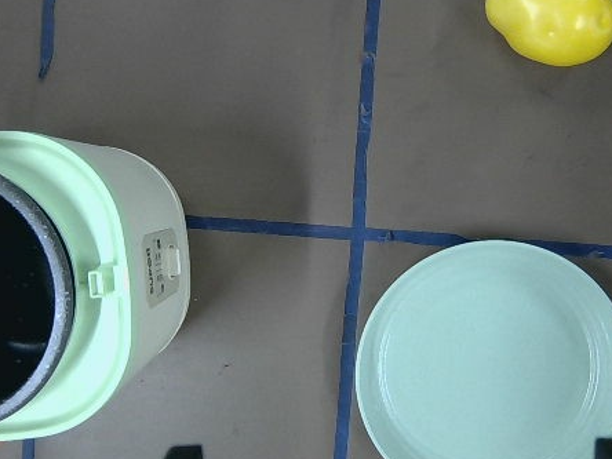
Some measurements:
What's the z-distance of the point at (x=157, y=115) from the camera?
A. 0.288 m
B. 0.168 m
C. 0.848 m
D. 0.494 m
D.
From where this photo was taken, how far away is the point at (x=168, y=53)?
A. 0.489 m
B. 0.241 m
A.
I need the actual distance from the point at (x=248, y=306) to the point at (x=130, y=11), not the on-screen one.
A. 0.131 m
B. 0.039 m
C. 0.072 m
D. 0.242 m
D.
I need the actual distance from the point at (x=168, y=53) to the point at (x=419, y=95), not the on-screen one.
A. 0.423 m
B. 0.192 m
B.
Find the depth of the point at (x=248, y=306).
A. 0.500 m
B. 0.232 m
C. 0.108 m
A.
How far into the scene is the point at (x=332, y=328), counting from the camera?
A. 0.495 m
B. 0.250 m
A.
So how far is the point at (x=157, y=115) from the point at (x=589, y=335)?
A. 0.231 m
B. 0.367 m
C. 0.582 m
B.
